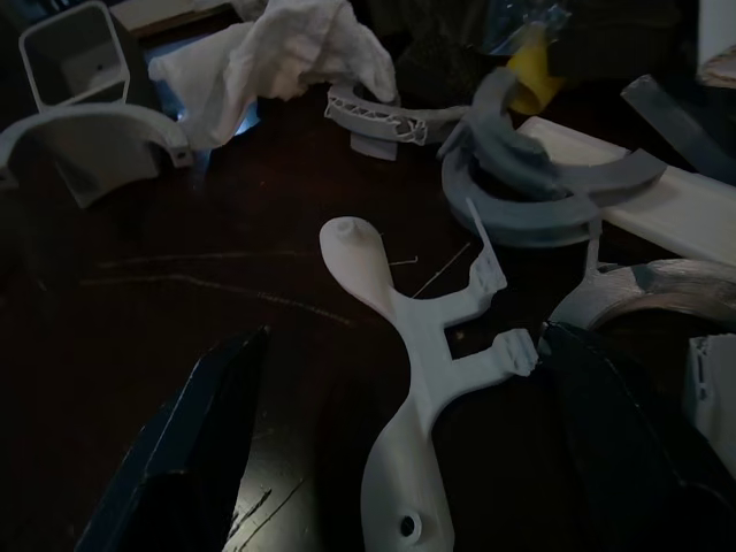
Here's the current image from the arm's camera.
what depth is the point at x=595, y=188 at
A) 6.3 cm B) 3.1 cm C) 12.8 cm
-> C) 12.8 cm
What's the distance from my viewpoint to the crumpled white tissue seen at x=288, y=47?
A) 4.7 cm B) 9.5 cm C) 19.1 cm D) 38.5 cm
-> C) 19.1 cm
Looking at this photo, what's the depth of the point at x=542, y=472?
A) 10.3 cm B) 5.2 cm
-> A) 10.3 cm
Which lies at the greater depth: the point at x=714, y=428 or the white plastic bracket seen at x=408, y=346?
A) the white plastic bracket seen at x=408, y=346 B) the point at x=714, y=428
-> A) the white plastic bracket seen at x=408, y=346
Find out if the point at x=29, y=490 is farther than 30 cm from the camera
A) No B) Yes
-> A) No
